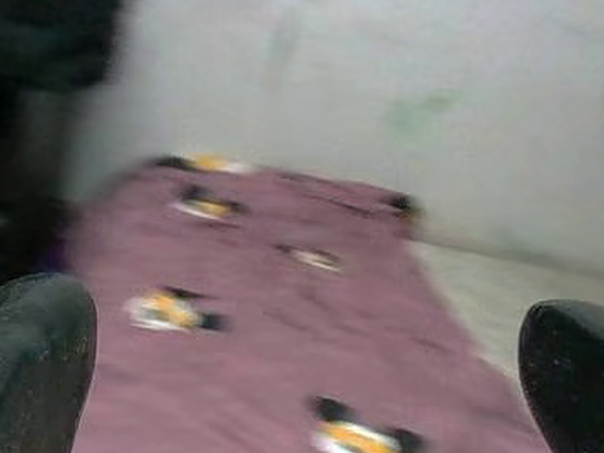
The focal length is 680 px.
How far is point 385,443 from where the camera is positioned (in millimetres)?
792

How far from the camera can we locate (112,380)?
0.791m

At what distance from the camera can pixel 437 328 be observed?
109.3 cm

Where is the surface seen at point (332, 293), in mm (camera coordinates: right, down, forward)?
(48, 110, 1114)

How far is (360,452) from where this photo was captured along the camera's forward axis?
2.513 feet

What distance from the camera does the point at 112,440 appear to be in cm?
69.0

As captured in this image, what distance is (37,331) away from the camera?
0.249 feet

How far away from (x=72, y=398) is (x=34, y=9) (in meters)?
1.028

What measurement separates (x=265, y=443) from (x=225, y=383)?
0.373ft

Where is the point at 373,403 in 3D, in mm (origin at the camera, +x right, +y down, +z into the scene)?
(91, 227, 863)

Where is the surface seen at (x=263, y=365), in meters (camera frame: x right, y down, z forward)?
(-0.051, 0.182, 0.881)

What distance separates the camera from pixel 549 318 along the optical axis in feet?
0.327

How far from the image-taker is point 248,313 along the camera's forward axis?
3.264 feet

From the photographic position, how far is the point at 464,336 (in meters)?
1.091
